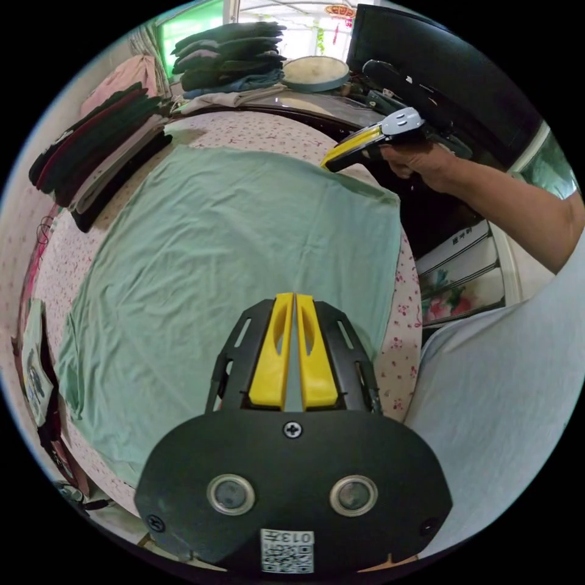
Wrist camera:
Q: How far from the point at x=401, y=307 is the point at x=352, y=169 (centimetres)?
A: 29.9cm
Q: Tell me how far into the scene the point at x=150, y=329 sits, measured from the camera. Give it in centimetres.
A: 19.2cm
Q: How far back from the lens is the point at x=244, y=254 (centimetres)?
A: 22.8cm
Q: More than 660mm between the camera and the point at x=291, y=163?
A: no
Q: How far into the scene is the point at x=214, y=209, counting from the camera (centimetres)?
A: 24.8cm
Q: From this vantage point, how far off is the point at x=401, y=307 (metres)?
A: 0.222m
